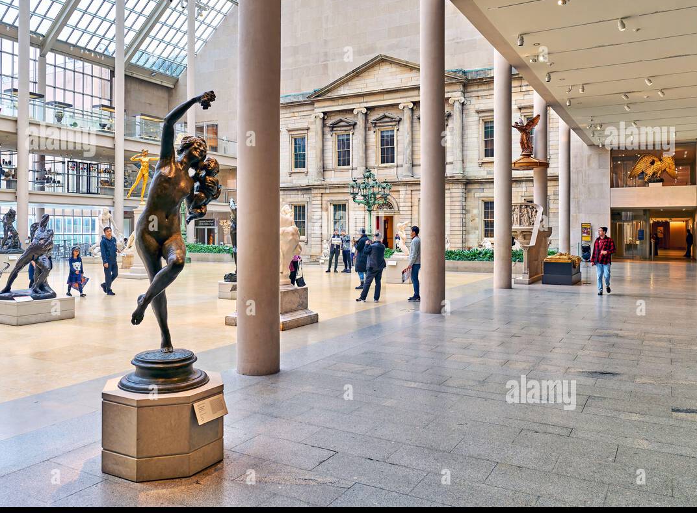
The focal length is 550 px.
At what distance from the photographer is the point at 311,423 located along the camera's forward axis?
14.0 ft

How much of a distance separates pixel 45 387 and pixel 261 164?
3.10 m

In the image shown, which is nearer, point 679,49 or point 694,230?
point 679,49

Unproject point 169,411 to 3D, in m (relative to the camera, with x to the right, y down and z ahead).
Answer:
(-1.08, 0.94, 3.30)

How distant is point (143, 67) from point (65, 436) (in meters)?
45.1

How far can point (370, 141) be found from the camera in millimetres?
35159

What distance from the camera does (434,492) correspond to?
3.11 meters

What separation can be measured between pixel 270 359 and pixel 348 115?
31.8 m

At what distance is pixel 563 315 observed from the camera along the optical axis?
10272 millimetres

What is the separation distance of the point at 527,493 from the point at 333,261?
24608 mm

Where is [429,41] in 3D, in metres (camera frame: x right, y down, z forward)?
(1.57, -4.17, 10.58)

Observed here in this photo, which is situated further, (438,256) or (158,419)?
(438,256)

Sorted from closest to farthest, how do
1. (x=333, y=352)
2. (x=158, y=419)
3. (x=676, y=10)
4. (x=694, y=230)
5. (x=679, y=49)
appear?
(x=158, y=419) → (x=333, y=352) → (x=676, y=10) → (x=679, y=49) → (x=694, y=230)

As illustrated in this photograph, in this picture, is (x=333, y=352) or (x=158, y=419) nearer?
(x=158, y=419)

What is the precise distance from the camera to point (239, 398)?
494 centimetres

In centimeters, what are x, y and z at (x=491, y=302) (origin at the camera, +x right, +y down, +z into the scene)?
(328, 104, 1249)

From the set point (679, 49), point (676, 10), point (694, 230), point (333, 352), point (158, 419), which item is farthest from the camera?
point (694, 230)

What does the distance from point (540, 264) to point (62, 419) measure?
659 inches

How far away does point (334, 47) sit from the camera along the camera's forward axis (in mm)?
38667

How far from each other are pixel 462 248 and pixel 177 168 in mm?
29477

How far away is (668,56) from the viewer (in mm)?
13051

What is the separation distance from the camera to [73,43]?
38502mm

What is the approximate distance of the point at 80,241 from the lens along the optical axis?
39521 millimetres
